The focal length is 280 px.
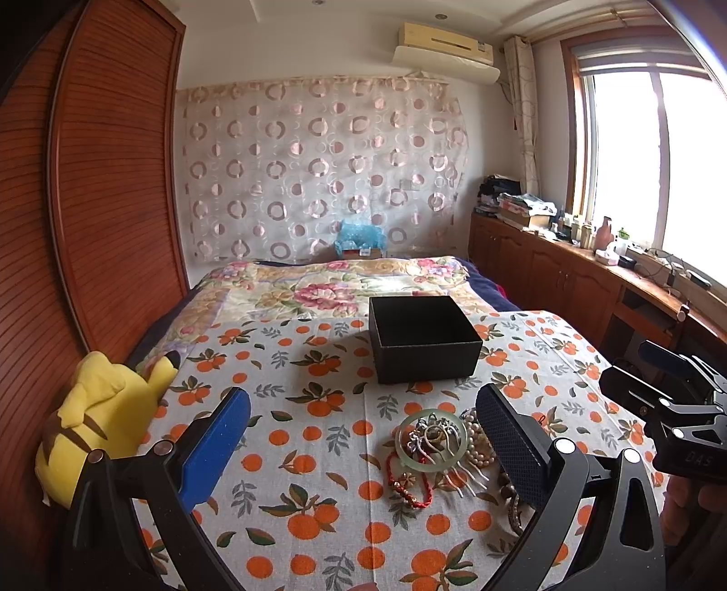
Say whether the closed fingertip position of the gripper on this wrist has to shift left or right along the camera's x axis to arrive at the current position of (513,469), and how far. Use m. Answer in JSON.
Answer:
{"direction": "right", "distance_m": 0.050}

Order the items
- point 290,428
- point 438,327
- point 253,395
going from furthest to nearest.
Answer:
point 438,327, point 253,395, point 290,428

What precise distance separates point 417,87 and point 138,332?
2.380 metres

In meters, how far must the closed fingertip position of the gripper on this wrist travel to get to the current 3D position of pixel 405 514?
0.152

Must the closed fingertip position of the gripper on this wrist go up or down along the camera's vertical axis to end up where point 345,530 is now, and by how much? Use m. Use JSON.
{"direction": "down", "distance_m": 0.142}

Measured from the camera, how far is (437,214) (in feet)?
7.045

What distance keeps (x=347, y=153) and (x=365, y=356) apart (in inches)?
76.48

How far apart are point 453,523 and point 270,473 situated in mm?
169

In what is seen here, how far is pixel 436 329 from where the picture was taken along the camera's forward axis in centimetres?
42.5

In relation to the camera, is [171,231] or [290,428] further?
[171,231]

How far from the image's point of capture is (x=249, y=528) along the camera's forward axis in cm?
16.4

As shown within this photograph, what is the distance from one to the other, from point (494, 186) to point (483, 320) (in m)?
1.942

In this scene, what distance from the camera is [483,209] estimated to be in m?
2.112

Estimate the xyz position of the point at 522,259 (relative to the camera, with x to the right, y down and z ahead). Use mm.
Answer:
(1083, -340, 1656)

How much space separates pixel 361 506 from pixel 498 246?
2113 mm

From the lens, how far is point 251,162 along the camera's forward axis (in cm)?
176.4

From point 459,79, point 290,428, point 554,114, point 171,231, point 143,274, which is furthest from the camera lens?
point 459,79

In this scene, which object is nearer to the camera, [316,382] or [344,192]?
[316,382]

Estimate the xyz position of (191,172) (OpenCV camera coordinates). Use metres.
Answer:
(-1.336, -1.067, 1.686)

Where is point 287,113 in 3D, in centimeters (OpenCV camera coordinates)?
(-55.5, -144.7, 164.0)

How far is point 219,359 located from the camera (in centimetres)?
35.9

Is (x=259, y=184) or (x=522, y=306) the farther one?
(x=259, y=184)

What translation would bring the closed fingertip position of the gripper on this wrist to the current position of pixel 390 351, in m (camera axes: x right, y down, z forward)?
(0.030, 0.012, 0.176)

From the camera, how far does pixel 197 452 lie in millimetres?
65

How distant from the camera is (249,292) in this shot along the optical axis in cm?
122.3

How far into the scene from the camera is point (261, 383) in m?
0.326

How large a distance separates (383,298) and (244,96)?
2.131 meters
